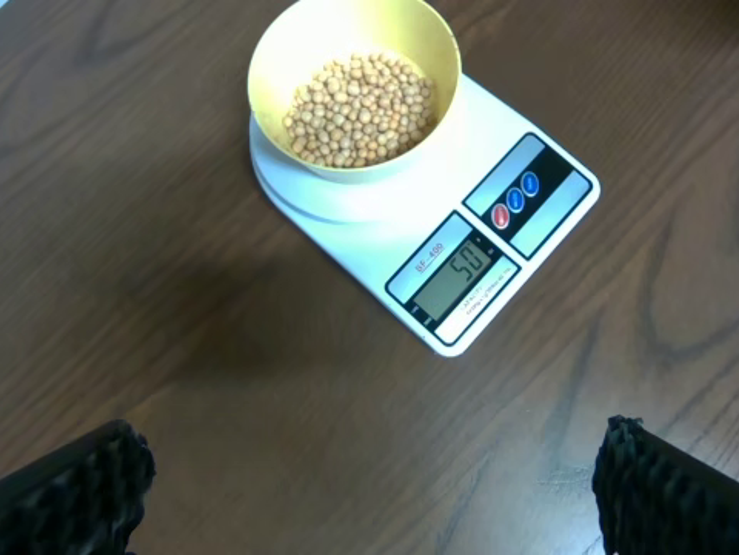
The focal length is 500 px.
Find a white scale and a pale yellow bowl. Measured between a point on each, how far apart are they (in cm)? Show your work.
White scale: at (442, 233), depth ~ 31.3 cm
Pale yellow bowl: at (327, 30), depth ~ 30.8 cm
Offset in the image plane ~ 14.5 cm
Depth offset = 31.3 - 30.8 = 0.5 cm
Total distance = sqrt(offset in the image plane**2 + depth offset**2) = sqrt(14.5**2 + 0.5**2) = 14.5 cm
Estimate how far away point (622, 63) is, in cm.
35.6
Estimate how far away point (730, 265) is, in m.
0.31
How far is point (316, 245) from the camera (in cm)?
34.1
